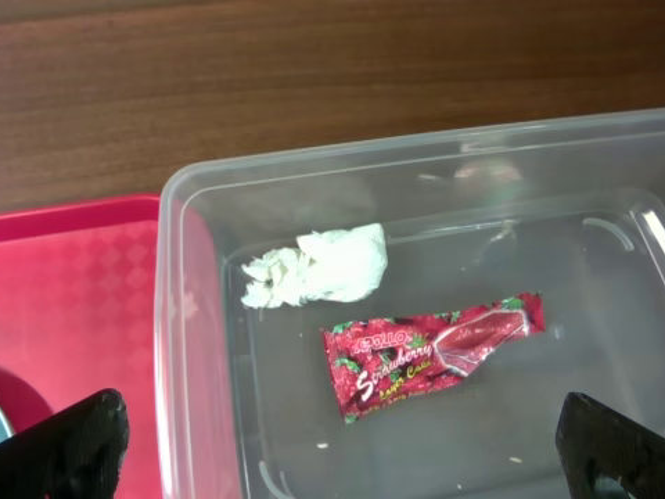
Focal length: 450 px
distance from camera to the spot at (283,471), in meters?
0.256 m
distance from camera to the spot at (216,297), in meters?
0.272 m
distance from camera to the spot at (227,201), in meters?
0.237 m
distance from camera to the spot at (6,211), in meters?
0.315 m
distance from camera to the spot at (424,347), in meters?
0.268 m
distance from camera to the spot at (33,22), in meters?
0.383 m
